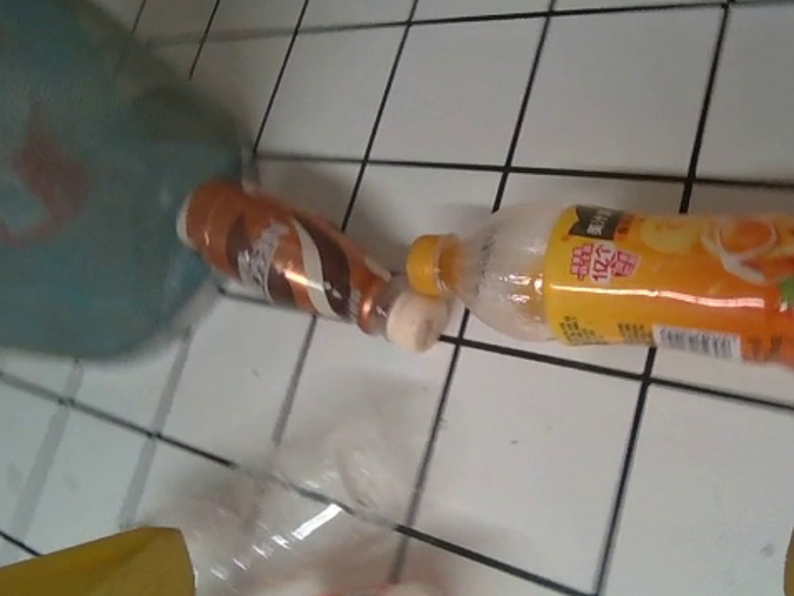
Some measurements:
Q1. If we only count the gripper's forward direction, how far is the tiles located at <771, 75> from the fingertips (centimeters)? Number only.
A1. 26.7

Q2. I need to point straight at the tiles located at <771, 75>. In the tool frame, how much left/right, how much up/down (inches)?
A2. right: 5.6, up: 1.4

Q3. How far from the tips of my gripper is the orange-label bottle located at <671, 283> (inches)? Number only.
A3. 7.0

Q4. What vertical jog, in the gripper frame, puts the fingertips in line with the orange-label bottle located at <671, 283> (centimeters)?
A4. down: 2.8

